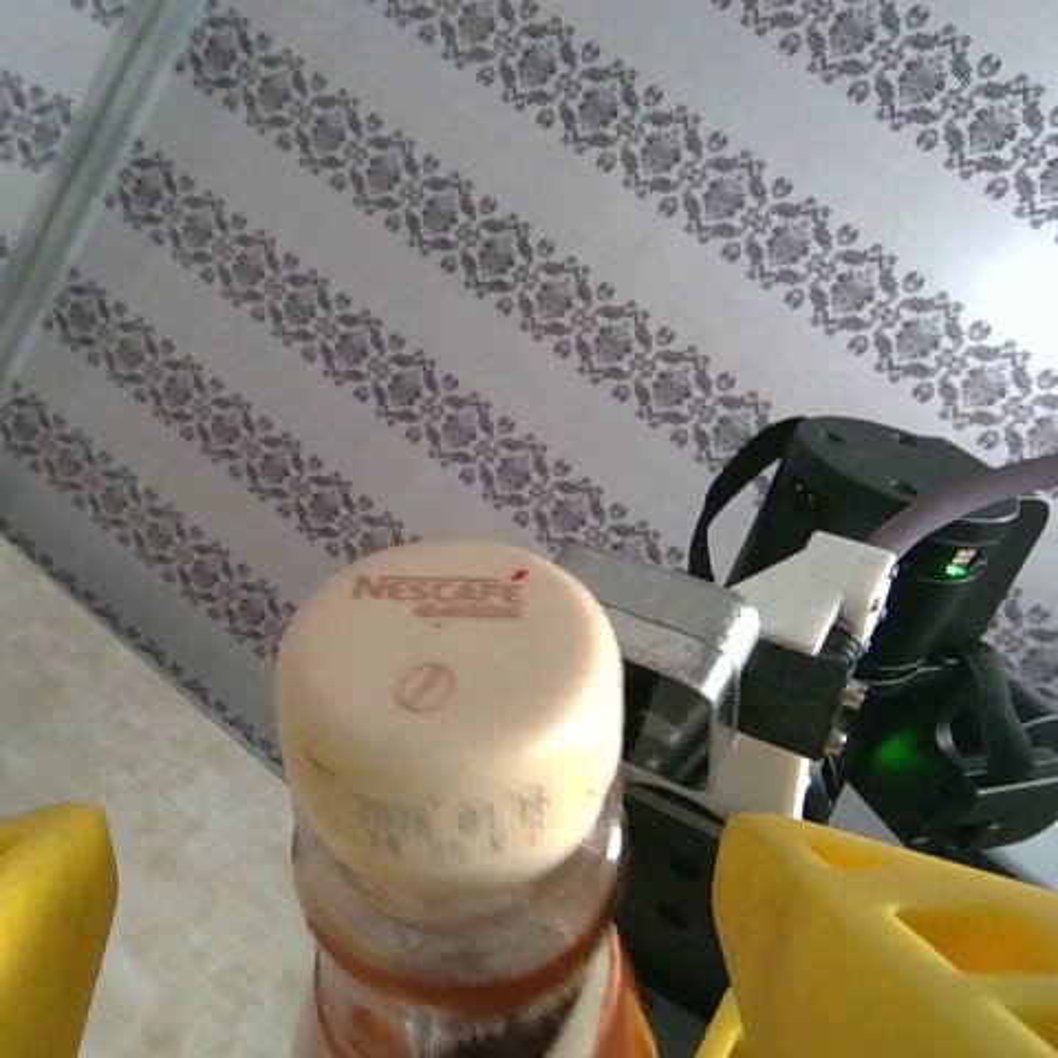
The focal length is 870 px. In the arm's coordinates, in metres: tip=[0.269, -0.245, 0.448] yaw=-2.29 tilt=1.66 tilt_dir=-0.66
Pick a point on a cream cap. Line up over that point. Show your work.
Cream cap: at (448, 695)
Spot straight below the gripper: (415, 852)
Offset right in the picture ~ -0.013 m (as if seen from straight overhead; perspective puts the point's pixel right of the landing spot)
Offset up in the picture ~ -0.011 m (as if seen from straight overhead; perspective puts the point's pixel above the landing spot)
Picture right, in the arm's axes = (cos(yaw), sin(yaw)) = (cos(-2.29), sin(-2.29)) = (-0.659, -0.752)
Picture up, in the arm's axes = (-sin(yaw), cos(yaw)) = (0.752, -0.659)
Move = offset right * picture right + offset up * picture up = -0.013 * (-0.659, -0.752) + (-0.011) * (0.752, -0.659) = (0.000, 0.017) m
Target = tip + move = (0.269, -0.245) + (0.000, 0.017) = (0.269, -0.228) m
Distance to move = sqrt(0.000**2 + 0.017**2) = 0.017 m
Lined up to begin with (within 0.02 m)? 0.017 < 0.02, so yes
